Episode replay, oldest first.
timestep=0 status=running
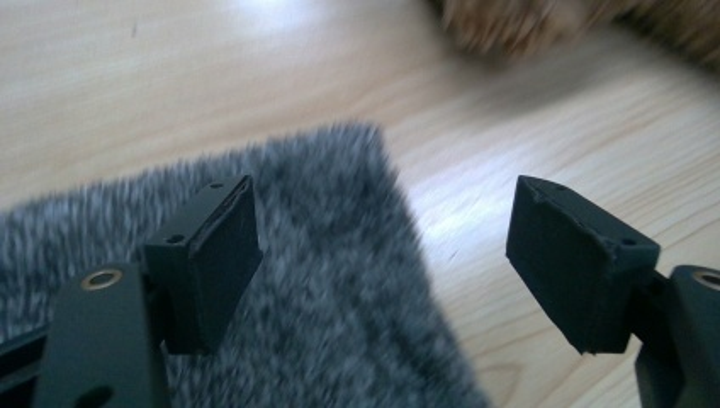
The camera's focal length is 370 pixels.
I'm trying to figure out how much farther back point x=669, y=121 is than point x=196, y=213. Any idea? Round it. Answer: roughly 9 centimetres
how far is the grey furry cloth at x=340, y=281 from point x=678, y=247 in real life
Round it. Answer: roughly 13 centimetres
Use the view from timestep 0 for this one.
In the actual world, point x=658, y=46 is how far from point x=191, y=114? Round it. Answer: roughly 24 centimetres
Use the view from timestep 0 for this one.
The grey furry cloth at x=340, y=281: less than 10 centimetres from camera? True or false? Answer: false
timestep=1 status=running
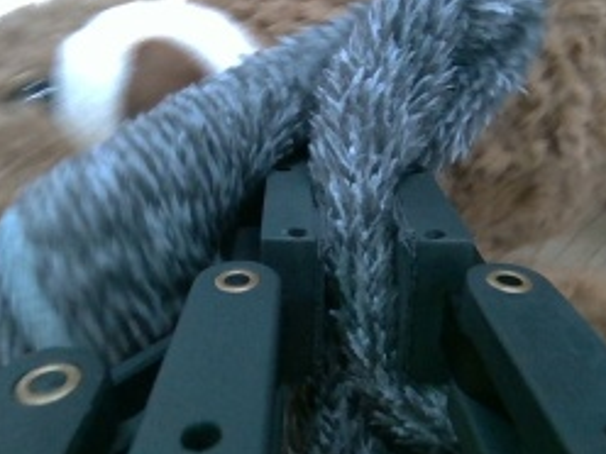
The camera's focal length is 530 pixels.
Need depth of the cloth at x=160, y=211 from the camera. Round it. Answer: roughly 9 centimetres
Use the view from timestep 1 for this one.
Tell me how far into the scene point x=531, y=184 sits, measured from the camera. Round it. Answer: roughly 16 centimetres
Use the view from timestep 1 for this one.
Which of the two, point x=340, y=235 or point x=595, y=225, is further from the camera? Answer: point x=595, y=225
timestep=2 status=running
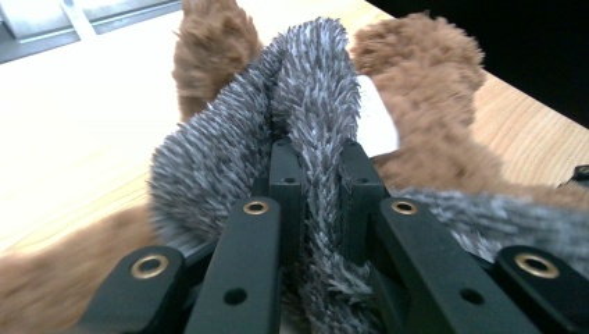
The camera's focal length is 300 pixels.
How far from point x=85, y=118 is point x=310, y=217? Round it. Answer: roughly 27 centimetres
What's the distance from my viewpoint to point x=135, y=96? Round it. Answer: roughly 29 centimetres
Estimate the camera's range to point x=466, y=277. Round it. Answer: roughly 5 centimetres
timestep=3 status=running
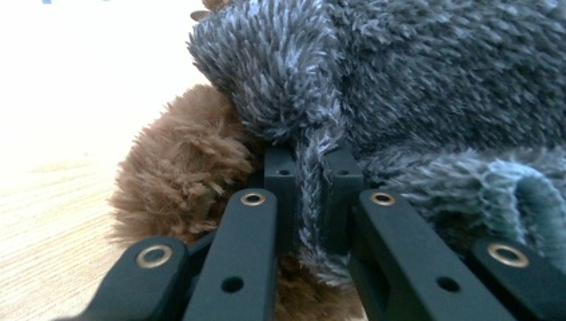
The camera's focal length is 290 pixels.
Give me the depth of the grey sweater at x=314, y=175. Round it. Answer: roughly 9 centimetres
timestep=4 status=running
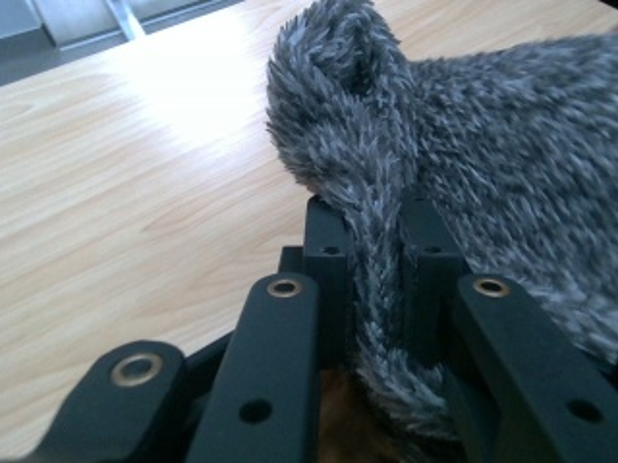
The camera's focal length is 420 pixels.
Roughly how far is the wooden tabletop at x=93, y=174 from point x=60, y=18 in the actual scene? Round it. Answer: roughly 168 centimetres
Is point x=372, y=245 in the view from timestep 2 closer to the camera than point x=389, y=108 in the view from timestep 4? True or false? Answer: true
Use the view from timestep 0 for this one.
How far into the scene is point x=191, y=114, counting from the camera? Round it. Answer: roughly 16 centimetres
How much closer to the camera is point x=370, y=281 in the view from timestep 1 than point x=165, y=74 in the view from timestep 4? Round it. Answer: 28 centimetres
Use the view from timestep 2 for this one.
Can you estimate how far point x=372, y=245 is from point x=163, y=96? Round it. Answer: roughly 28 centimetres
